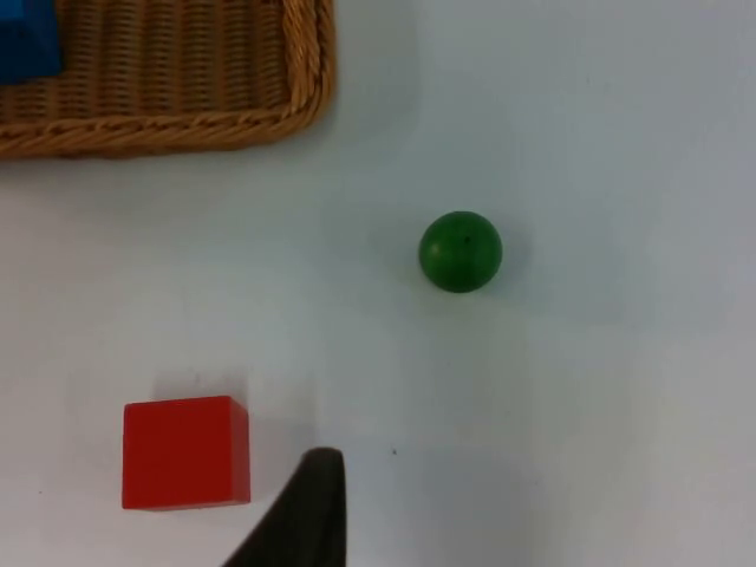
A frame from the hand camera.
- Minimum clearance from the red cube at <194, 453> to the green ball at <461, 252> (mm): 118
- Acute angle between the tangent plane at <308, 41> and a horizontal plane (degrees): 54
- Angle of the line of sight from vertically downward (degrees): 20
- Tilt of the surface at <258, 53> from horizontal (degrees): 0
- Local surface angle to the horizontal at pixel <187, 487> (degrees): 3
